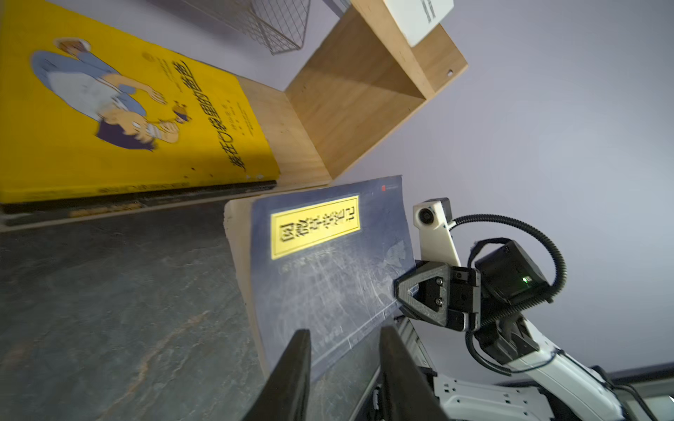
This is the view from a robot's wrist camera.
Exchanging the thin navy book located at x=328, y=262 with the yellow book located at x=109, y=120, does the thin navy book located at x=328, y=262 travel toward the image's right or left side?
left
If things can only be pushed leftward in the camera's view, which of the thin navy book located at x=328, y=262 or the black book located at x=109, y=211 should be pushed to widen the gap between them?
the black book
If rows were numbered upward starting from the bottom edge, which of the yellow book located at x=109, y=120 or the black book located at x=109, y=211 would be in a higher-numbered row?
the yellow book
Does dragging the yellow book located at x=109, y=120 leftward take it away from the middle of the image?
yes
